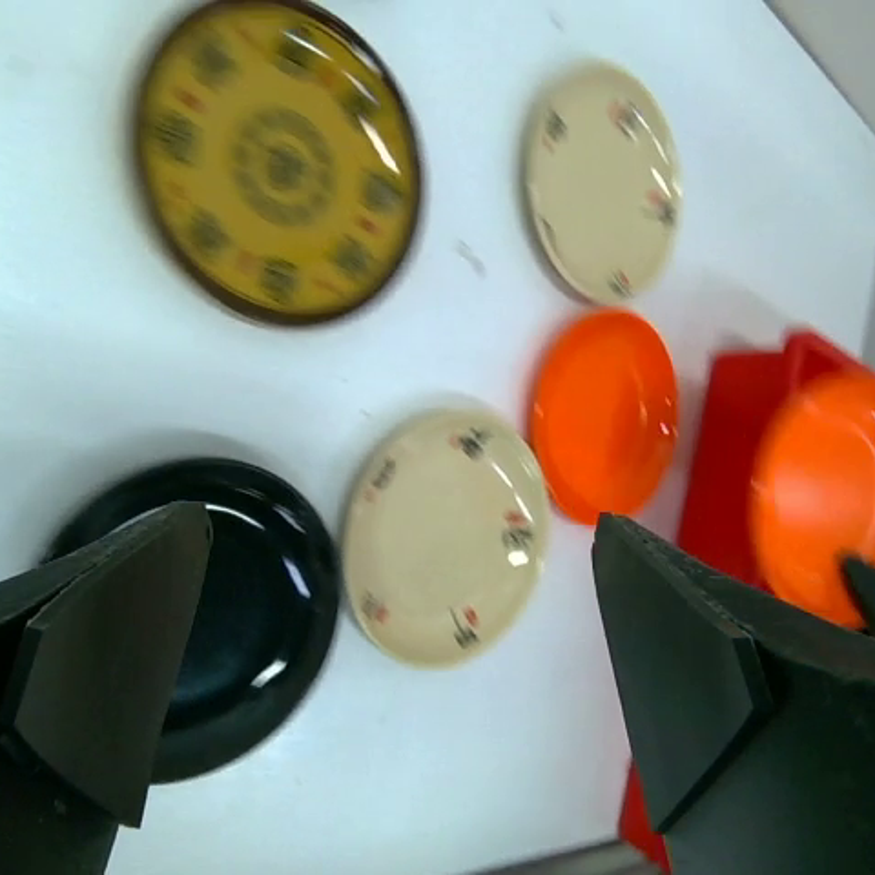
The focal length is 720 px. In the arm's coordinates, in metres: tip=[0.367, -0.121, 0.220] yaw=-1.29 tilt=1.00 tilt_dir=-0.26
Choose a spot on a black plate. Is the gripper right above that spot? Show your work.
Black plate: pixel (268, 606)
Spot straight below the gripper: (115, 453)
Gap right in the picture: about 0.069 m
Gap up in the picture: about -0.079 m
Picture right, in the arm's axes = (cos(yaw), sin(yaw)) = (cos(-1.29), sin(-1.29)) = (0.277, -0.961)
Picture up, in the arm's axes = (-sin(yaw), cos(yaw)) = (0.961, 0.277)
Move = gap right * picture right + gap up * picture up = 0.069 * (0.277, -0.961) + (-0.079) * (0.961, 0.277) = (-0.057, -0.088) m
New position = tip + move = (0.367, -0.121) + (-0.057, -0.088) = (0.310, -0.209) m
Distance to move = sqrt((-0.057)^2 + (-0.088)^2) = 0.105 m
Lined up (within 0.02 m)? 0.105 >= 0.02, so no
